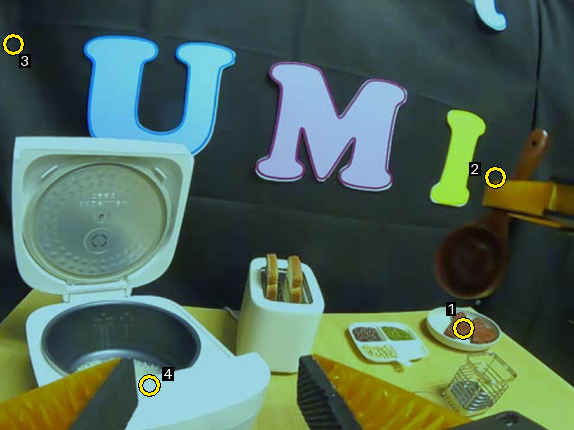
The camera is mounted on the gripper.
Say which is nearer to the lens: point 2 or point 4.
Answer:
point 4
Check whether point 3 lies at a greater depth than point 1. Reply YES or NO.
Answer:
NO
